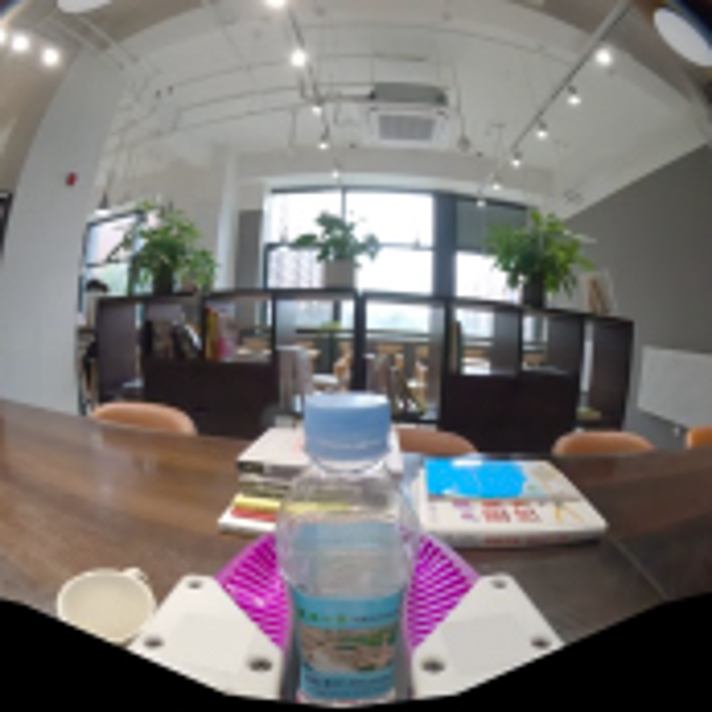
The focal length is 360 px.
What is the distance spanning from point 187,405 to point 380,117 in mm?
3136

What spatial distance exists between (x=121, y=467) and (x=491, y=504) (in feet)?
2.17

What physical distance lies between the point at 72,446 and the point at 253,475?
0.53m

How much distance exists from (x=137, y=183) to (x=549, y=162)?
24.017 ft

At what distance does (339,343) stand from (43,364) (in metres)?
4.30

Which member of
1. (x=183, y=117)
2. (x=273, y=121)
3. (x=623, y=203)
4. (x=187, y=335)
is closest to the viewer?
(x=187, y=335)

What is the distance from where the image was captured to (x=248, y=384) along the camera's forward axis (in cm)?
161.9

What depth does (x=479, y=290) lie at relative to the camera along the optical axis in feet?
19.51

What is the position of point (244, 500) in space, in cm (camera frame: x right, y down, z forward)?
(-15.1, 19.5, 44.7)

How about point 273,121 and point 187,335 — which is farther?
point 273,121

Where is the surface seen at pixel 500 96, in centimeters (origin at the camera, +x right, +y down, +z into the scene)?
(186.5, -336.3, 338.5)

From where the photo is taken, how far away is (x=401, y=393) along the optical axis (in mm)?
1721

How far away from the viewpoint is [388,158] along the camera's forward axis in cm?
537.9

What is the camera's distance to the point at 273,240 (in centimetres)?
619.1

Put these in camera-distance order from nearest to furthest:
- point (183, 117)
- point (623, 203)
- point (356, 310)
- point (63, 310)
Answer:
point (356, 310)
point (63, 310)
point (623, 203)
point (183, 117)

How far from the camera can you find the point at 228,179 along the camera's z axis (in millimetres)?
5431

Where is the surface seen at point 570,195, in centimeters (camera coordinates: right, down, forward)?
(343.4, -263.3, 457.2)

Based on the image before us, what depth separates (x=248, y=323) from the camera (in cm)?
590.9

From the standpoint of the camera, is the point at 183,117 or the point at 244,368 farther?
the point at 183,117

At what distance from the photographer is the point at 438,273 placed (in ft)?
19.52

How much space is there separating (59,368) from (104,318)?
1.10 metres

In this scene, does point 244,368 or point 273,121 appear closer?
point 244,368

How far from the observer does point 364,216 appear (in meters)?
5.96
